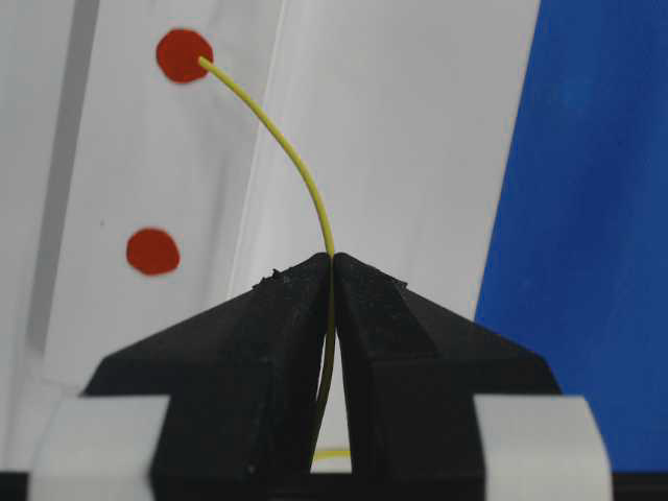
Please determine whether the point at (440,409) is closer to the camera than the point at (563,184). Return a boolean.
True
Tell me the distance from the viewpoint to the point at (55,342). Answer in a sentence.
In camera coordinates, the point at (55,342) has a depth of 21.4 centimeters.
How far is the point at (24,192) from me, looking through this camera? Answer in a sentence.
In this image, the depth of the point at (24,192) is roughly 22.6 centimeters.
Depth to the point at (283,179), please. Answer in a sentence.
Along the camera's viewing axis, the point at (283,179) is 23.4 centimeters out.
